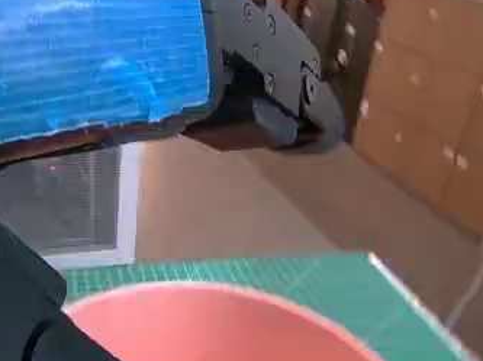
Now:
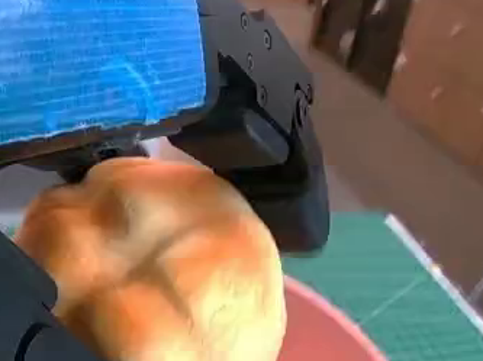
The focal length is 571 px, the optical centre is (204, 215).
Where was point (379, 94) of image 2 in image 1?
[346, 140]
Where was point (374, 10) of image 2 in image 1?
[337, 61]
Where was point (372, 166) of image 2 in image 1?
[341, 208]
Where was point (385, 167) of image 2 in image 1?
[354, 209]
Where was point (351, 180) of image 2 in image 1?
[323, 222]
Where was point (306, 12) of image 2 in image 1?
hidden
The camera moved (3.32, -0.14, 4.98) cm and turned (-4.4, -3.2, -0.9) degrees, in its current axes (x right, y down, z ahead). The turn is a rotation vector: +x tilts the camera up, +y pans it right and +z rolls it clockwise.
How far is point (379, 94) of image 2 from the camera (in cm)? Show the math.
Same point in image 1: (346, 140)
Lens distortion: small
Corrected for the turn = (346, 140) rotated by (4.4, 3.2, 0.9) degrees = (384, 96)
Shift in x = 384 - 379 = 5 px, too small to triangulate
Depth ~ 291.2 cm
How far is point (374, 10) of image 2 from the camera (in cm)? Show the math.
Same point in image 1: (337, 61)
Lens distortion: small
Corrected for the turn = (337, 61) rotated by (4.4, 3.2, 0.9) degrees = (378, 13)
Shift in x = 378 - 374 = 4 px, too small to triangulate
Depth ~ 289.6 cm
